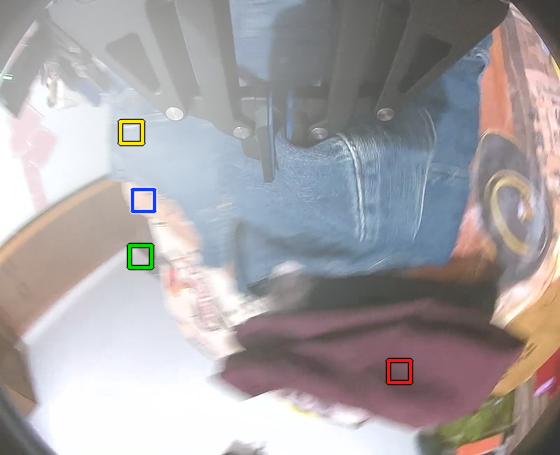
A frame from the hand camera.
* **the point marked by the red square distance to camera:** 12.8cm
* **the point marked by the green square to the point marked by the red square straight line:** 232.8cm
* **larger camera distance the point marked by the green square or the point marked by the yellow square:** the point marked by the green square
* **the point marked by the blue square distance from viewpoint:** 40.3cm
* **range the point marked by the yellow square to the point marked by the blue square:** 19.3cm
